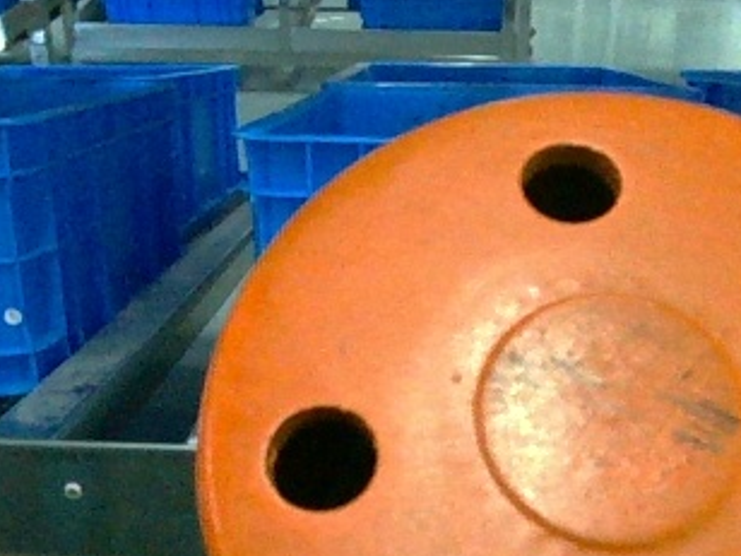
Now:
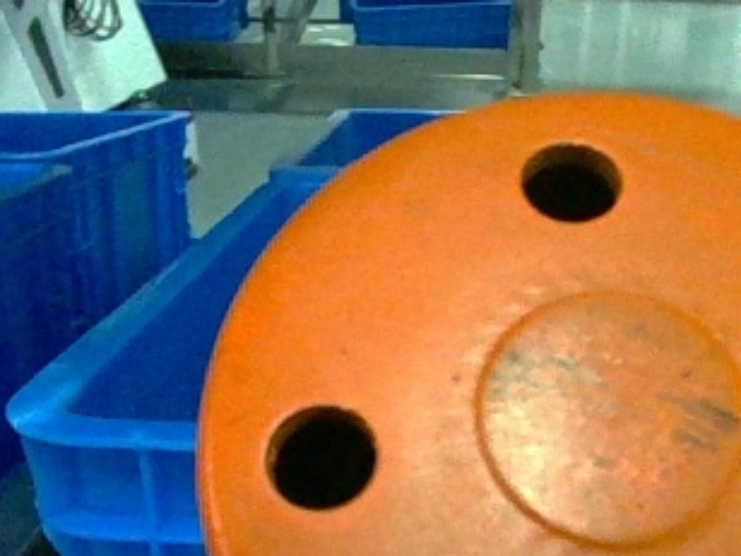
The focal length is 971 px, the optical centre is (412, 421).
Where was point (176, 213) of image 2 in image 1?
[230, 149]
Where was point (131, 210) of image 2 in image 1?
[201, 134]
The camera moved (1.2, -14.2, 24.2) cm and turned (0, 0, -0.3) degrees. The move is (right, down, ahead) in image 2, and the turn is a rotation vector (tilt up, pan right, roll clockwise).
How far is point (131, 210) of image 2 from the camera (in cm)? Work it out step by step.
In image 1: (201, 134)
Lens distortion: small
Without the rotation = (201, 134) rotated by (0, 0, 0.3) degrees = (203, 133)
Disparity in y = 133 - 210 = -77 px
Pixels from centre = 133 - 421 = -288 px
Depth = (focal length × move down - pixels from centre × move ahead) / disparity = (971 × (-14.2) - (-288) × 24.2) / (-77) = (-13788.2 - (-6969.6)) / (-77) = -6818.6 / (-77) = 88.6 cm
